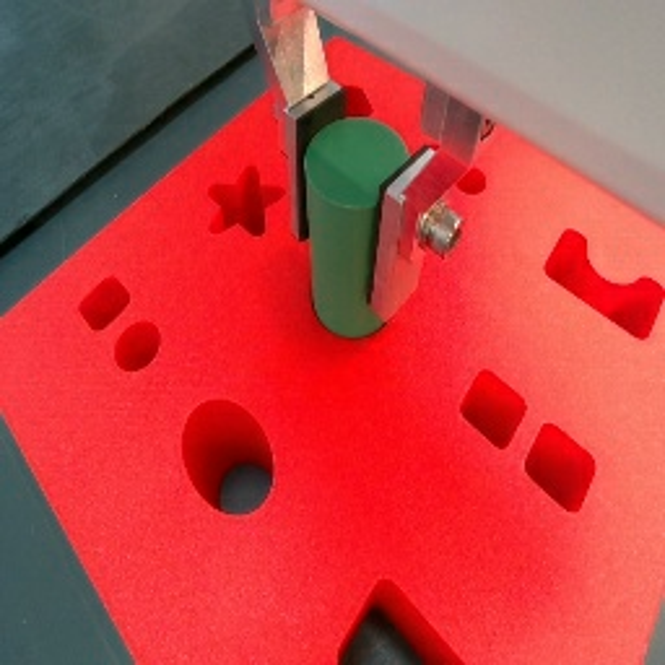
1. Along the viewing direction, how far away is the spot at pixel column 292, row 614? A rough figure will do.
Somewhere near 118 mm.
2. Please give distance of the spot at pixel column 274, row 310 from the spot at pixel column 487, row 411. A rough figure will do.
About 89 mm, straight-line.
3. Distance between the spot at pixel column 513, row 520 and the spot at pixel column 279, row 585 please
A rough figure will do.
Around 74 mm.
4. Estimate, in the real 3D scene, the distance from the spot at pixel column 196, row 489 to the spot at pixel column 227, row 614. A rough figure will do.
Approximately 33 mm.
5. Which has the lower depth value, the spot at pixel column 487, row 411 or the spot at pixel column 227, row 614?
I'd say the spot at pixel column 227, row 614.
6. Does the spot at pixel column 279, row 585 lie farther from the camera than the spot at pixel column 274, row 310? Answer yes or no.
No
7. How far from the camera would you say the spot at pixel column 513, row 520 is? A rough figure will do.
Somewhere near 126 mm.
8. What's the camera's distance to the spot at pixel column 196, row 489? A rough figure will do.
About 137 mm.
